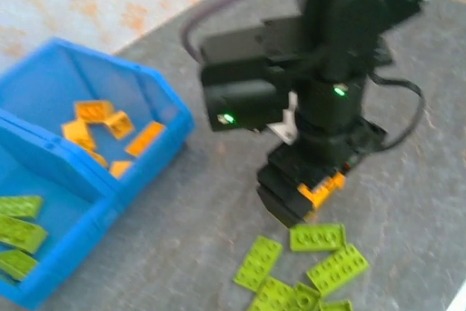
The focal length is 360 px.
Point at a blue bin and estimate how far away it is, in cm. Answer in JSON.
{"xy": [30, 101], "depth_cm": 51.3}
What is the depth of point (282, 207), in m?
0.356
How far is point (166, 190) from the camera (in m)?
0.492
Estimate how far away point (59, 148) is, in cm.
39.3
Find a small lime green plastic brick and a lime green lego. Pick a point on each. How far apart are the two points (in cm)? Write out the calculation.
Small lime green plastic brick: at (341, 267), depth ≈ 39.3 cm
Lime green lego: at (263, 254), depth ≈ 41.8 cm
Difference across the image ≈ 8.6 cm
Depth difference = 41.8 - 39.3 = 2.5 cm
Distance = √(difference across the image² + depth difference²) = √(8.6² + 2.5²) = 9.0 cm
